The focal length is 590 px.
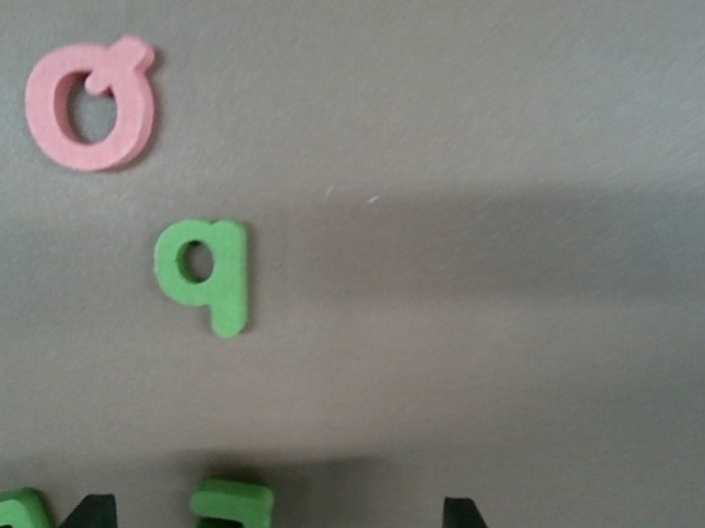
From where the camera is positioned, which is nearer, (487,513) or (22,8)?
(22,8)

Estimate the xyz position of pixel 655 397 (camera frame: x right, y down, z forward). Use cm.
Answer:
(8.9, 4.0, 17.6)

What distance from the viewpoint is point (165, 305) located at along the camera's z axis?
0.557 ft

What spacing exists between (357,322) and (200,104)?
0.246ft

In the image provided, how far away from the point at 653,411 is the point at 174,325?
0.144 metres

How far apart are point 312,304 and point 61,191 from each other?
78 mm

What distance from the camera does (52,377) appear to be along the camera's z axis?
0.564 feet

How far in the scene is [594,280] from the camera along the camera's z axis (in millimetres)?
172

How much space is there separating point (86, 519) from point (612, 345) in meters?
0.148

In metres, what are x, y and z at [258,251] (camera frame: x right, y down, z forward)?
(-0.027, -0.004, 0.169)

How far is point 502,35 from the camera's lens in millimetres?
163

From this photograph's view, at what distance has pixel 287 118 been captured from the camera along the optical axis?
0.164 meters

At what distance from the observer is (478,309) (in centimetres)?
17.2

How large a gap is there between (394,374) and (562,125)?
83mm

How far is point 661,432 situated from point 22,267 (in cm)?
19.6

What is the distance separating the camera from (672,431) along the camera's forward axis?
17.8 centimetres

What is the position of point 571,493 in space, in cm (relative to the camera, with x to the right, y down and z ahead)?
(6.7, 7.0, 18.0)

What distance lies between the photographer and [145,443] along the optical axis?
0.175 m

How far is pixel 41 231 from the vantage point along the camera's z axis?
166mm
